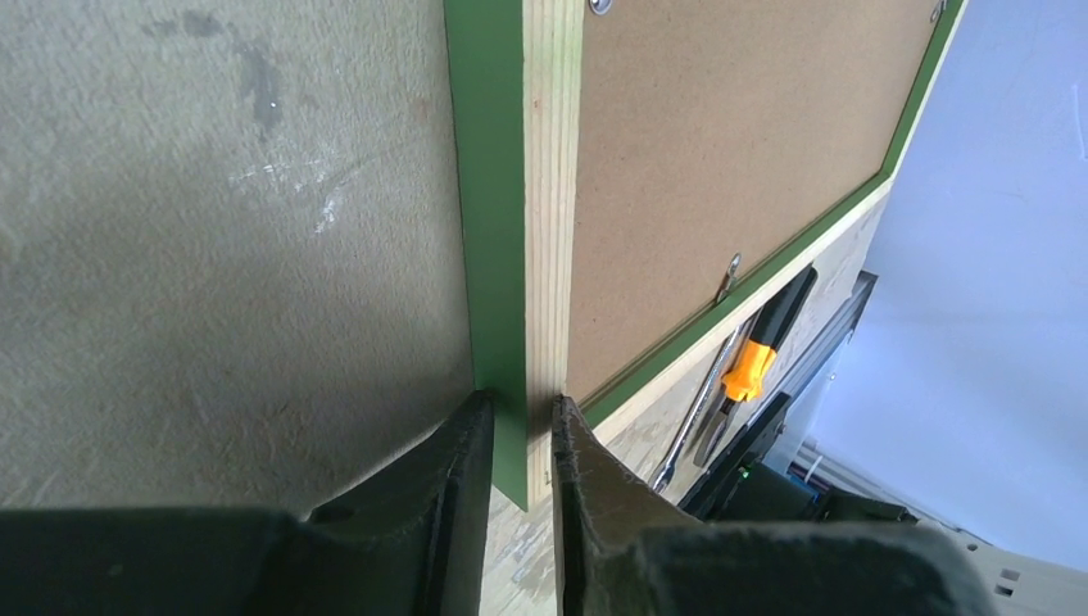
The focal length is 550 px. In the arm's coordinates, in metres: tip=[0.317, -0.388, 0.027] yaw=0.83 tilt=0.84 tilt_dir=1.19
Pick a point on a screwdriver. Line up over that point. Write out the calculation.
Screwdriver: pixel (742, 381)
Where the gripper would land: (492, 382)
Error right in the picture ≈ 0.182 m
Error up in the picture ≈ -0.106 m
Picture right, in the arm's axes = (cos(yaw), sin(yaw)) = (cos(0.83), sin(0.83)) = (0.675, 0.738)
Picture up, in the arm's axes = (-sin(yaw), cos(yaw)) = (-0.738, 0.675)
Move = error right × picture right + error up × picture up = 0.182 × (0.675, 0.738) + (-0.106) × (-0.738, 0.675) = (0.201, 0.063) m
New position = tip + move = (0.317, -0.388) + (0.201, 0.063) = (0.518, -0.325) m
Distance to move = √(0.201² + 0.063²) = 0.211 m
Lined up before the move (within 0.02 m)? 0.211 ≥ 0.02, so no
